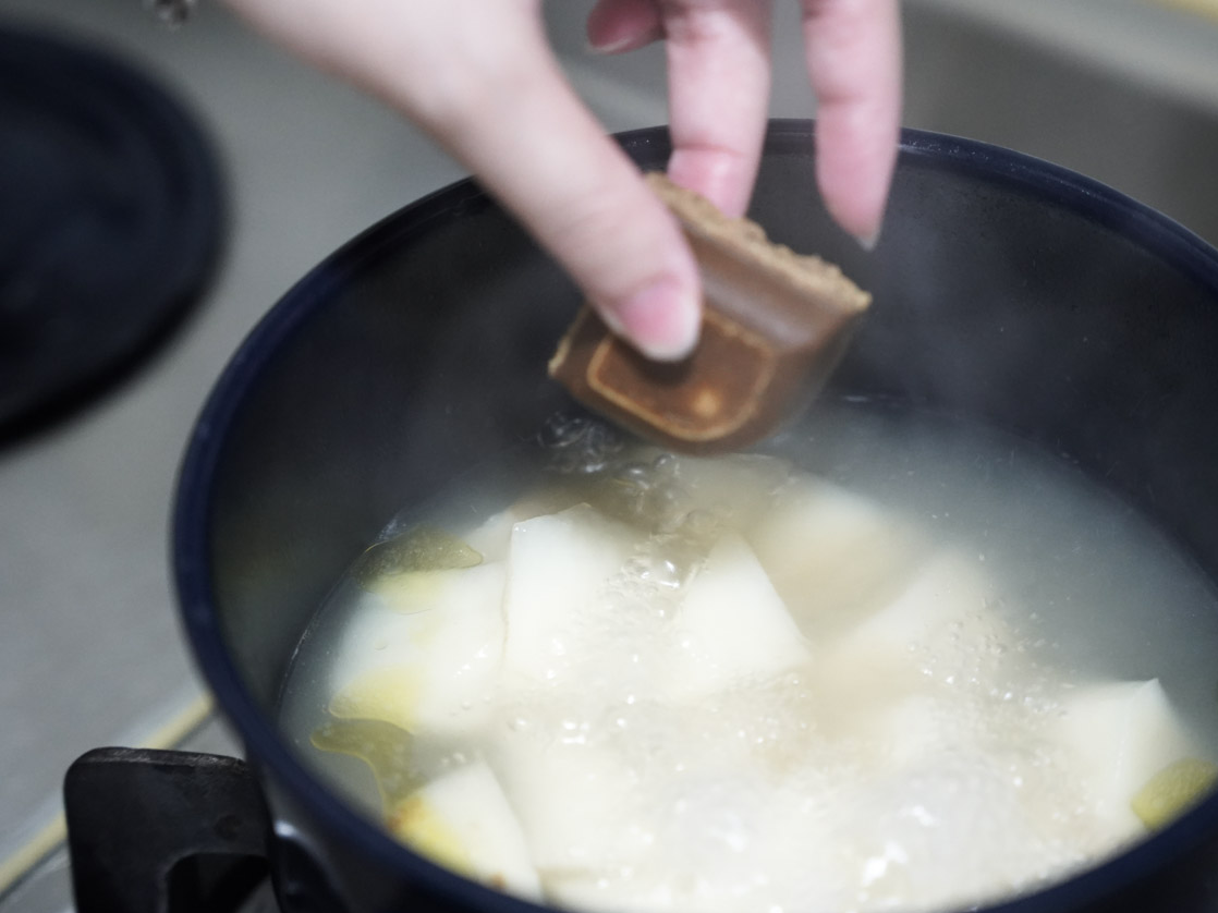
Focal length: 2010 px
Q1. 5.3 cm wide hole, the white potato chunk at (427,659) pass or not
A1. Yes

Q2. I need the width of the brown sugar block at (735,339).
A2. Roughly 4.6 cm

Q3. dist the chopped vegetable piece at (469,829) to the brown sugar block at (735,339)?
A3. Roughly 9.1 cm

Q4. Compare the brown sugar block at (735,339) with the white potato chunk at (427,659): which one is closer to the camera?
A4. The brown sugar block

